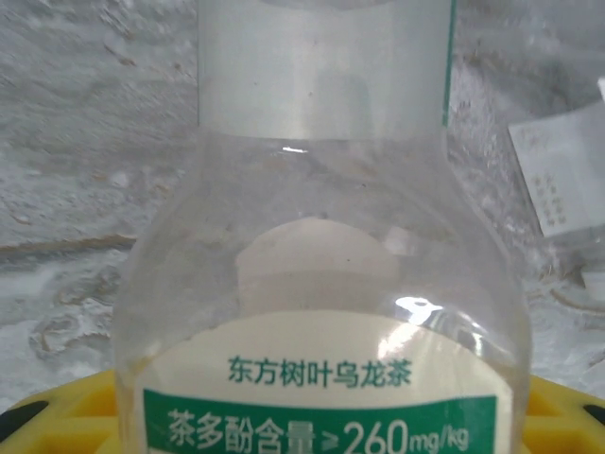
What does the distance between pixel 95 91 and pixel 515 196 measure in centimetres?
28.8

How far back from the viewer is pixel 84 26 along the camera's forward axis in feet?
0.816

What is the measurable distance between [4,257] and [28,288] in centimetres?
2.5

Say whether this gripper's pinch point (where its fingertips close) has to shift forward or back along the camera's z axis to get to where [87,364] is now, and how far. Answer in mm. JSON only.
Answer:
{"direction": "forward", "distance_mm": 119}

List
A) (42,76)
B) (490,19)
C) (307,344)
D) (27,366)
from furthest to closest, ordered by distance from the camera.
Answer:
1. (490,19)
2. (42,76)
3. (27,366)
4. (307,344)

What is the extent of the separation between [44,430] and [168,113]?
218mm

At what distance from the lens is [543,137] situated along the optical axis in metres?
0.256

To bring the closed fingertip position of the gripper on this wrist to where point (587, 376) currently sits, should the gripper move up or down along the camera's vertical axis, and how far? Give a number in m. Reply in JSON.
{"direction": "down", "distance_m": 0.058}

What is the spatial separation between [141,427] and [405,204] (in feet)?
0.690

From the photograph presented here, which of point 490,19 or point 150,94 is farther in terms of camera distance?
point 490,19

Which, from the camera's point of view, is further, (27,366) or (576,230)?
(576,230)

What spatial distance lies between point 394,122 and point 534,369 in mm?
180

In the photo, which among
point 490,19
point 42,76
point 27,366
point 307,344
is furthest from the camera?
point 490,19

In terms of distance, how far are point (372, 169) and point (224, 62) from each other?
0.123 meters

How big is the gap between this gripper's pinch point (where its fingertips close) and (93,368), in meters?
0.179

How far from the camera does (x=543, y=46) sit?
0.269 metres

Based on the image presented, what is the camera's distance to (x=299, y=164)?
0.798ft

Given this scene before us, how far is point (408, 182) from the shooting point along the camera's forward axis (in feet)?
0.810

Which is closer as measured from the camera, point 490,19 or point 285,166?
point 285,166

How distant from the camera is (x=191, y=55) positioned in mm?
250

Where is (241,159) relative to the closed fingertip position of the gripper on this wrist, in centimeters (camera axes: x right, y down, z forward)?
(-4.4, -7.9, 14.9)

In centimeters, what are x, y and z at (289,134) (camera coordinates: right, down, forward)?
(-1.2, -6.2, 24.7)

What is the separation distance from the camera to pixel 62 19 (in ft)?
0.815

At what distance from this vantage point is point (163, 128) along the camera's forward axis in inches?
9.44

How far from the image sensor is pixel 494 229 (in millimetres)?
242

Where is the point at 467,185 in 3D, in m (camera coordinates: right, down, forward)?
(0.107, -0.028, 0.246)

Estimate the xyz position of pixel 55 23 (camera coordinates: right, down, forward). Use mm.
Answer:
(-170, -138, 248)
